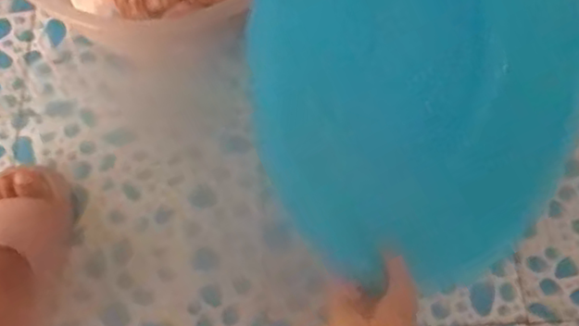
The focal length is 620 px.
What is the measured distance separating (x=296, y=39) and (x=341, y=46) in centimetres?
5.6

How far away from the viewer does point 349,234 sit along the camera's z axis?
75.2 centimetres

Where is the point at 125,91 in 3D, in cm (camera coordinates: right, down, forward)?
(-21.4, -9.4, 83.6)

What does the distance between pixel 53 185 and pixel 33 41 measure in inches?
9.16

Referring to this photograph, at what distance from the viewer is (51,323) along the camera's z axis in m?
0.70

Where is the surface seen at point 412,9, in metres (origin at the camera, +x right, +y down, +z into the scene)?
(0.146, -0.180, 0.727)

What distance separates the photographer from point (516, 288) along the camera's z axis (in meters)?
0.72

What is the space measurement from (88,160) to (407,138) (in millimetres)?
398

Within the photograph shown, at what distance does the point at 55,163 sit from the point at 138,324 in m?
0.23

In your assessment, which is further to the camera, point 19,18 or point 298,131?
point 19,18

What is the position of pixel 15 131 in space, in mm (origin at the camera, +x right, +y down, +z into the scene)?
(-346, -40, 817)

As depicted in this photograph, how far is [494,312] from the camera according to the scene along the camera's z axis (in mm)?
714

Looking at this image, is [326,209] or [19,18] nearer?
[326,209]

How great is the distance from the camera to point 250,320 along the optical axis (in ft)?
2.38

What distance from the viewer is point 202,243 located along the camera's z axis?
75.8 centimetres

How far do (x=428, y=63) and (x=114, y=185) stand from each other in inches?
16.23

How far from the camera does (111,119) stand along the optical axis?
2.695 ft

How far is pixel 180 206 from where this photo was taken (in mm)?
769

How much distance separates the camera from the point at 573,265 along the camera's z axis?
732mm

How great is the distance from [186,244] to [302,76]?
0.25 m
